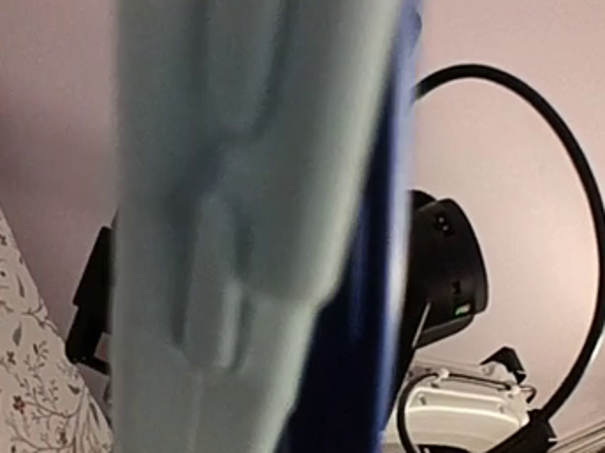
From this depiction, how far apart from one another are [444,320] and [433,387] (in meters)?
0.131

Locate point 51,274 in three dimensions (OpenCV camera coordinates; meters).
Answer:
(-0.296, 0.057, 0.667)

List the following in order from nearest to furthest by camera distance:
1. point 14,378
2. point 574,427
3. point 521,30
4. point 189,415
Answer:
1. point 189,415
2. point 14,378
3. point 521,30
4. point 574,427

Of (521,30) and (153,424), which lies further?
(521,30)

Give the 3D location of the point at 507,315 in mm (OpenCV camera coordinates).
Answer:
(264, 115, 738)

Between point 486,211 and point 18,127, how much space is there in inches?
21.92

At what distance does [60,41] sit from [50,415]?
0.399 meters

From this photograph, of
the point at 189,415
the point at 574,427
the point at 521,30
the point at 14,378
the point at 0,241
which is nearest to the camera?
the point at 189,415

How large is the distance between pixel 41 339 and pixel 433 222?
49.8 centimetres

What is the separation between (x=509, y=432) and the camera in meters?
0.412

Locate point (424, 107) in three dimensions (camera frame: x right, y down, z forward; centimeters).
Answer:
(13.8, -13.5, 66.1)

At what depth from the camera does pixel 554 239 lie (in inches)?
28.22

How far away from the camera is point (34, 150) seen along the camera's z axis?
0.632 meters

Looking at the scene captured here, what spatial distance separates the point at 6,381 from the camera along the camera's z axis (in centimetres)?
49.8

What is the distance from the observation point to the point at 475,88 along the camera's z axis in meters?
0.660

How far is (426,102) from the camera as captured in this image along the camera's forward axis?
660mm

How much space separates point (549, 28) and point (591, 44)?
0.207 feet

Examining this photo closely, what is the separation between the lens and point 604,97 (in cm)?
67.4

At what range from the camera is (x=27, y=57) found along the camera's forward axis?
0.607 metres

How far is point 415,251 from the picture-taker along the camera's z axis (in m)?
0.246

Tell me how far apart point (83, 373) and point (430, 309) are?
0.542 meters

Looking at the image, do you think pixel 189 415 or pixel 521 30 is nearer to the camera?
pixel 189 415
